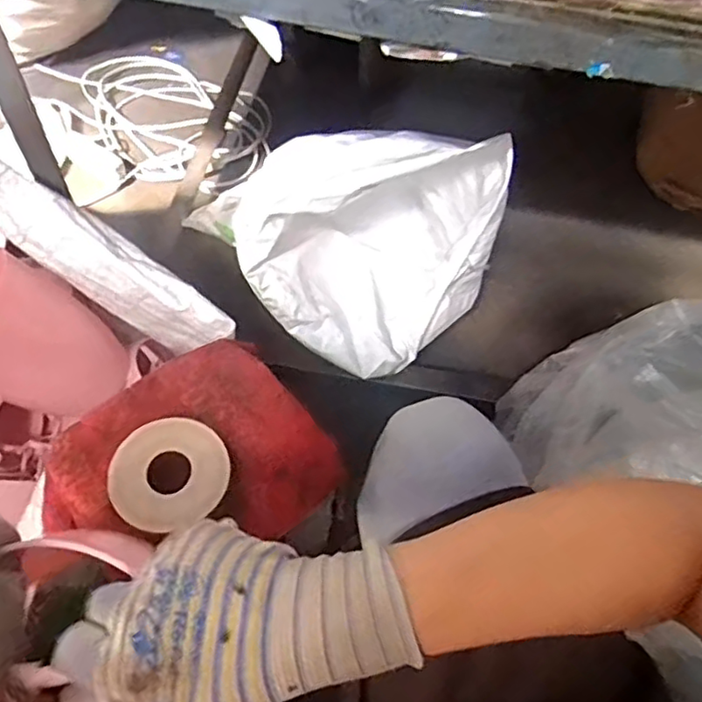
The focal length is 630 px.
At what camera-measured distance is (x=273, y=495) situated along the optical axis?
1.824 feet

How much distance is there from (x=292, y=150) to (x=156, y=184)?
0.480 m

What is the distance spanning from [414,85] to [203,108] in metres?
0.460

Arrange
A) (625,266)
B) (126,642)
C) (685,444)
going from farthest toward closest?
(625,266) → (685,444) → (126,642)

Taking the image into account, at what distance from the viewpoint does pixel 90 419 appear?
1.902 feet

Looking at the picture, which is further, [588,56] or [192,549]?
[588,56]

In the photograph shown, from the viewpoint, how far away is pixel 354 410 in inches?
35.48

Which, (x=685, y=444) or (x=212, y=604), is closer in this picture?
(x=212, y=604)

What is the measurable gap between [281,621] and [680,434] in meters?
0.627

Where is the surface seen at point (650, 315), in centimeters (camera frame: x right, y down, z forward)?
(36.7, -4.4, 77.2)

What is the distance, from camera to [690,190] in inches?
51.21

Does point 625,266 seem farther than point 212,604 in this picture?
Yes

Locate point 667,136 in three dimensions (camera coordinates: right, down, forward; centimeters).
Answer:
(62.0, -42.0, 123.7)

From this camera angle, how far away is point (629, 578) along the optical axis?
11.89 inches

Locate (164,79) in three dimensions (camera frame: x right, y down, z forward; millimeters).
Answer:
(-416, -605, 1395)

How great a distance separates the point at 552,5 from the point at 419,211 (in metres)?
0.770

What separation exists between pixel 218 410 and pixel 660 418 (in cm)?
49.7

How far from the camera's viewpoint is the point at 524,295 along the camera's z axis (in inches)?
45.80

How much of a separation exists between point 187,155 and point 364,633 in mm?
1195

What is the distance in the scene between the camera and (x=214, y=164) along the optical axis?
4.283 feet

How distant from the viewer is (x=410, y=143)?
81.7cm

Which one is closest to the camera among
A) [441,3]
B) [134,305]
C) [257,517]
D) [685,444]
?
[441,3]

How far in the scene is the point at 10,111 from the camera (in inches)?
24.28
